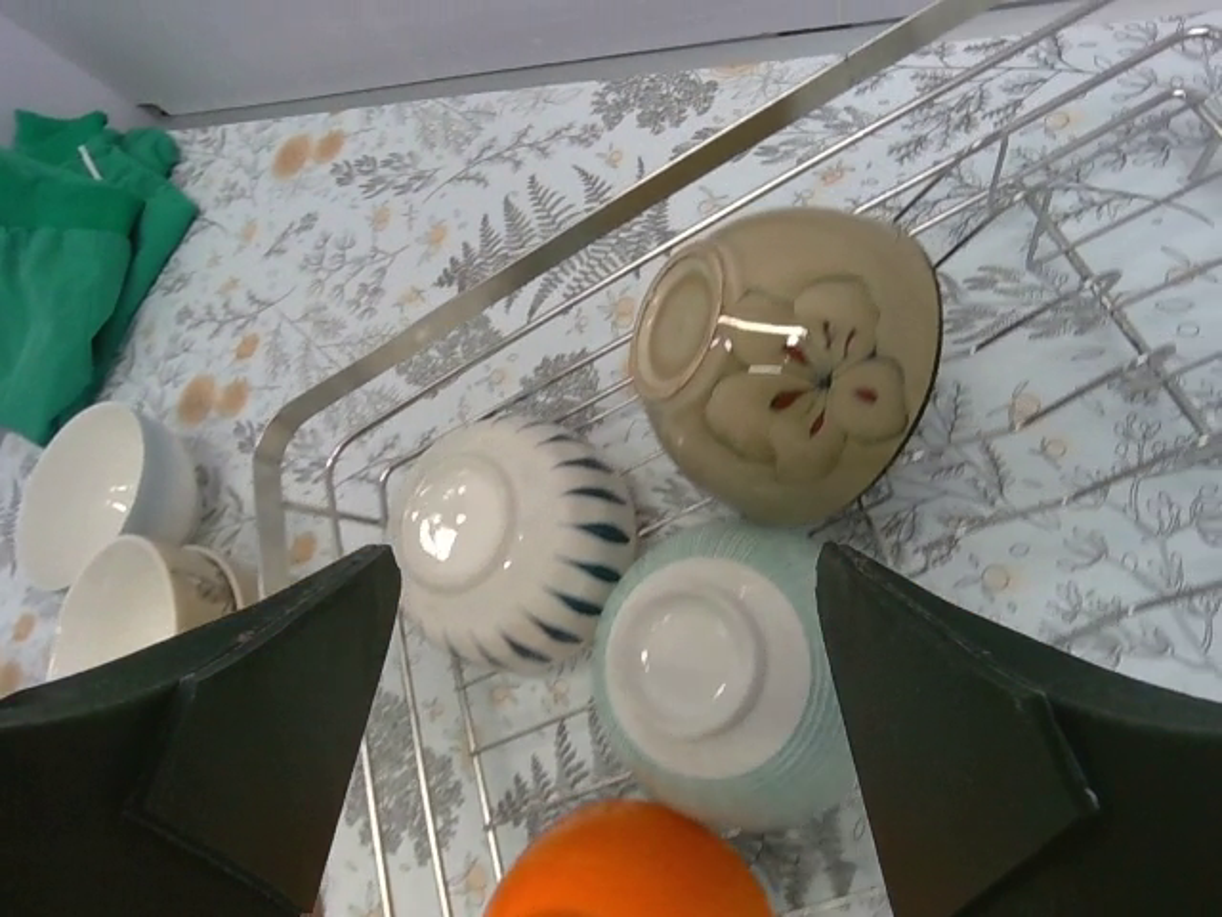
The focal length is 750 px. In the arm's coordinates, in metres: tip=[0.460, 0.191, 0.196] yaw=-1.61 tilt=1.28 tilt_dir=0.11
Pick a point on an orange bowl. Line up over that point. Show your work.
Orange bowl: pixel (625, 858)
Going straight down, the gripper lands at: (739, 631)
Offset right in the picture: about -0.048 m
Offset up in the picture: about -0.068 m
Picture right, in the arm's axes = (cos(yaw), sin(yaw)) = (cos(-1.61), sin(-1.61)) = (-0.039, -0.999)
Picture up, in the arm's axes = (-sin(yaw), cos(yaw)) = (0.999, -0.039)
Move = offset right * picture right + offset up * picture up = -0.048 * (-0.039, -0.999) + (-0.068) * (0.999, -0.039) = (-0.066, 0.051) m
Goal = tip + move = (0.460, 0.191) + (-0.066, 0.051) = (0.394, 0.242) m
Distance to move = sqrt((-0.066)^2 + 0.051^2) = 0.083 m
Lined up already (within 0.02 m)? 0.083 >= 0.02, so no
